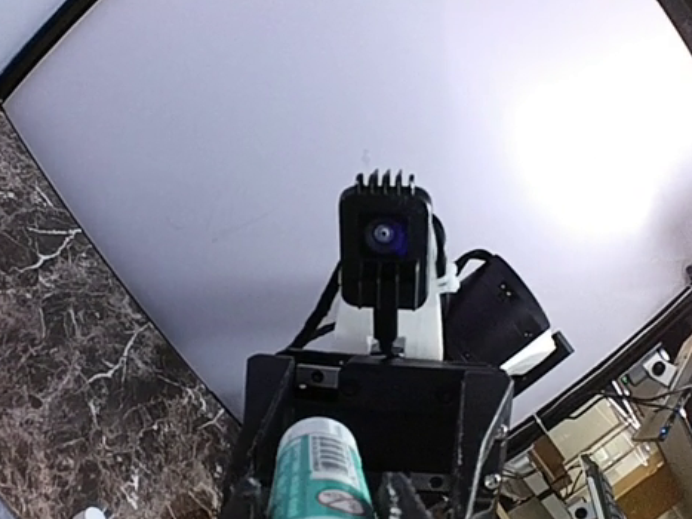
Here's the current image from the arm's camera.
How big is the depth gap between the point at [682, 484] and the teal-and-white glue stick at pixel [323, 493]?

About 175.5 inches.

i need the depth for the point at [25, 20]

About 24.8 inches.

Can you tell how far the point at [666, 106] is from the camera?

About 26.8 inches.

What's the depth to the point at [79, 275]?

About 24.4 inches.

